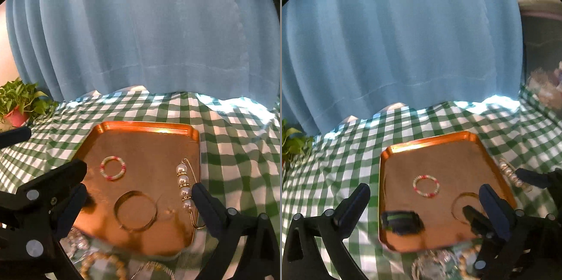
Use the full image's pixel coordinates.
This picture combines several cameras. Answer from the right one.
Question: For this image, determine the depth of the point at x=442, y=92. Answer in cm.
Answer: It's roughly 42.9 cm from the lens.

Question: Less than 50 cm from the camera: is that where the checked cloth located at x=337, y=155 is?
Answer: yep

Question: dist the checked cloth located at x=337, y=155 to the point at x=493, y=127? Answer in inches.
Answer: Estimated: 19.9 in.

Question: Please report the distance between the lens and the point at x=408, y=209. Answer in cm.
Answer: 22.8 cm from the camera.

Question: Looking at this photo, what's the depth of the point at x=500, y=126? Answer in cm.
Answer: 36.1 cm, roughly.

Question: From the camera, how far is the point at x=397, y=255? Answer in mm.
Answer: It's 158 mm away.

